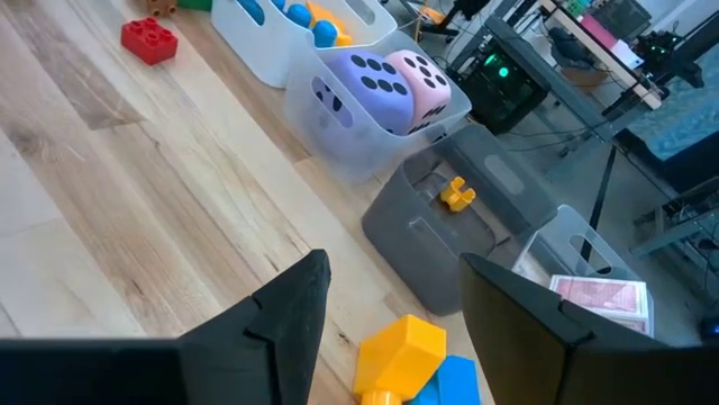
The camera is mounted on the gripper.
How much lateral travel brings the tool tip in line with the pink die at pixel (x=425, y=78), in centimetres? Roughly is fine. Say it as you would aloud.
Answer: Six centimetres to the right.
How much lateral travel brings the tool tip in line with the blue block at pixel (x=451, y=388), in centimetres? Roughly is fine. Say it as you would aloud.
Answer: Five centimetres to the right.
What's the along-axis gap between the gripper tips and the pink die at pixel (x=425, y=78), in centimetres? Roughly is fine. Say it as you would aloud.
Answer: Thirty-four centimetres.
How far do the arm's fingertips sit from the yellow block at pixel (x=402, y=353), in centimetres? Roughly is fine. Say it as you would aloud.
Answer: Fourteen centimetres.
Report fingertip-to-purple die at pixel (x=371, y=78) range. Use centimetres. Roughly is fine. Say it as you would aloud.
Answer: Twenty-seven centimetres.
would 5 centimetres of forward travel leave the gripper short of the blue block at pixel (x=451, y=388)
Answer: Yep.
